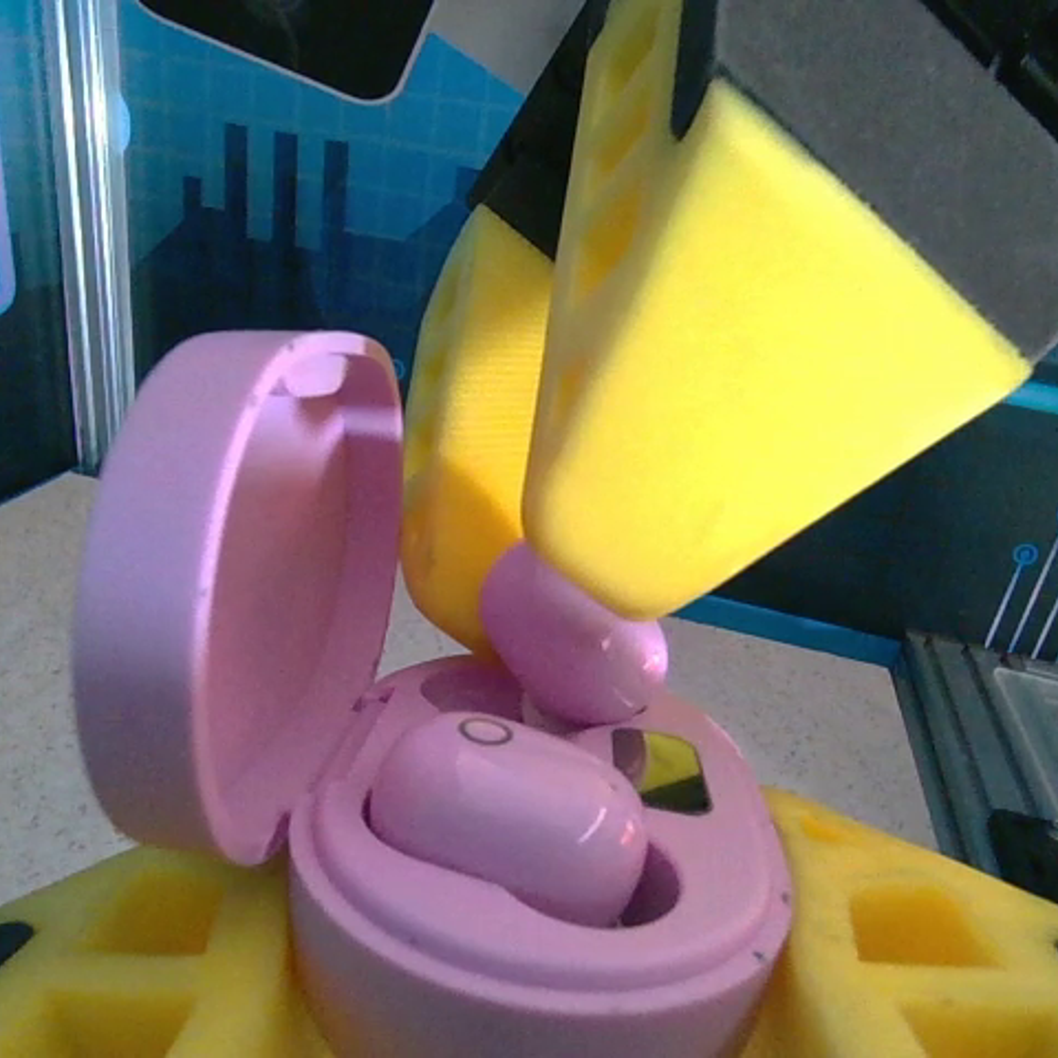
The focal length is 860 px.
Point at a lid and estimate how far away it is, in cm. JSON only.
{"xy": [170, 671], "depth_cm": 5.6}
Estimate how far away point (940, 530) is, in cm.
65.5
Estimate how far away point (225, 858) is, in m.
0.063
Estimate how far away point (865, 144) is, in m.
0.064
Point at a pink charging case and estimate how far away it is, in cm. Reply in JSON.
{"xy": [241, 726], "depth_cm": 7.0}
